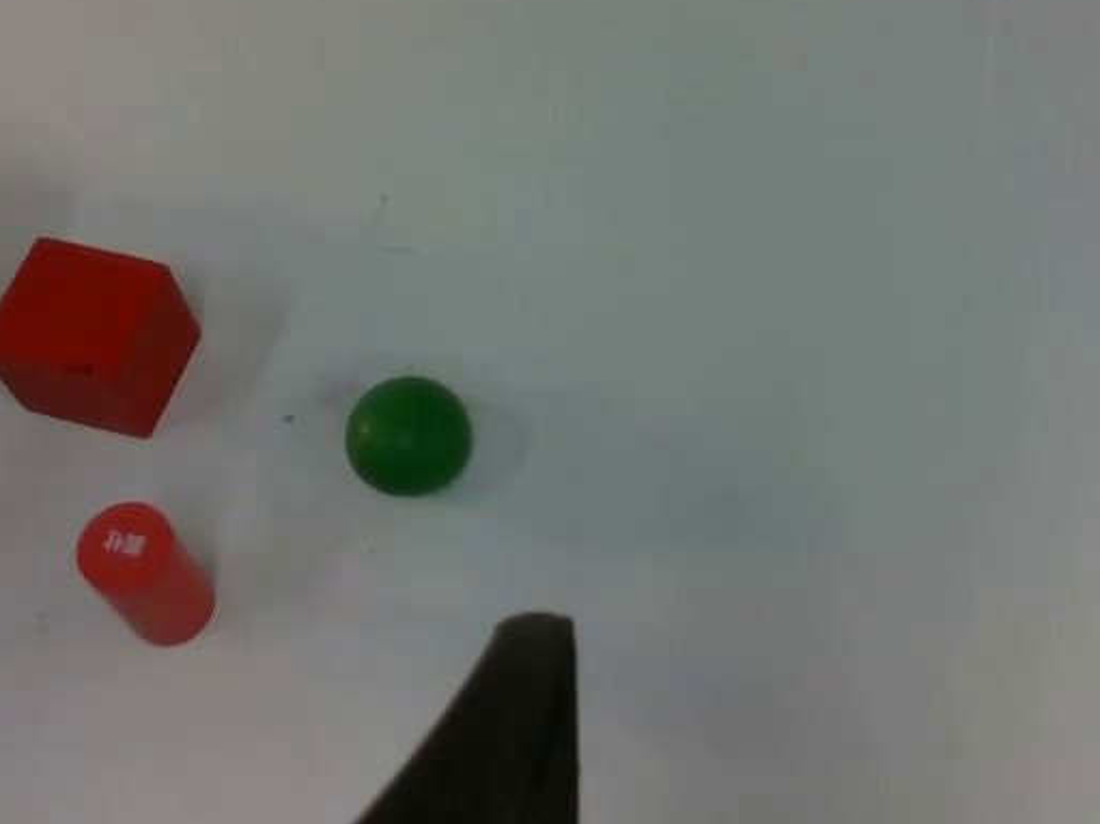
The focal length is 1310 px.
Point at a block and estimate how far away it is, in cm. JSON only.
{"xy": [91, 334], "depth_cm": 45.2}
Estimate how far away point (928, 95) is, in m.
0.598
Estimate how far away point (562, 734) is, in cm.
9.7
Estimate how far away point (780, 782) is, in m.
0.433
